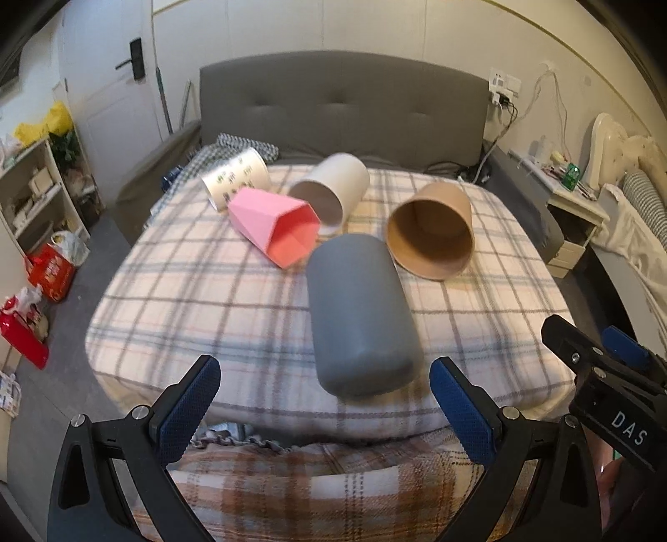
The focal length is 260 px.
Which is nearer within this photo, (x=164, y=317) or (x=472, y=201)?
(x=164, y=317)

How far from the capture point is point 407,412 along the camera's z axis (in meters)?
0.165

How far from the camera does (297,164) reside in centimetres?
87.8

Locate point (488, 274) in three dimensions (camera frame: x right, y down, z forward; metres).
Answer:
(0.195, -0.014, 0.259)

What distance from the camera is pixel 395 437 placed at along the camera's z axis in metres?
0.161

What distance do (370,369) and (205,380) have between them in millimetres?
86

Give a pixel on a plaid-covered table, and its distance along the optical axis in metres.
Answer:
(209, 300), 0.230 metres

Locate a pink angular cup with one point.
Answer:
(279,229)

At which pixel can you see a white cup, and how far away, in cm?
(334, 190), 24.3 cm

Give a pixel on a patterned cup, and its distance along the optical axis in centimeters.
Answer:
[236, 179], 30.0 centimeters

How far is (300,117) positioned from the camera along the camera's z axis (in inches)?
32.06

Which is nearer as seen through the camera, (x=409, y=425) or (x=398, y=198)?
(x=409, y=425)

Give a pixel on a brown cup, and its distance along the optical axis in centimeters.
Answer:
(432, 229), 29.6 centimeters

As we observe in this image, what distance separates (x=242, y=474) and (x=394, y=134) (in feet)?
3.346

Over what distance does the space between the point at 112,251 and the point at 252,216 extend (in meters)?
1.390

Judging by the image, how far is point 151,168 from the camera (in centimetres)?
68.3

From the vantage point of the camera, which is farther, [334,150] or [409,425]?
[334,150]

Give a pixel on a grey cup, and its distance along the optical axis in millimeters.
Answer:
(359, 317), 147 millimeters

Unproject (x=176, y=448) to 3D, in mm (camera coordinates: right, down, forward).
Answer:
(-48, 53, 61)

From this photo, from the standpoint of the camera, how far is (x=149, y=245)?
0.932 ft

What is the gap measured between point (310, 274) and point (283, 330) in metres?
0.057

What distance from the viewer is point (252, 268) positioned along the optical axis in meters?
0.257

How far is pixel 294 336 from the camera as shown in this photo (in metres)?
0.208
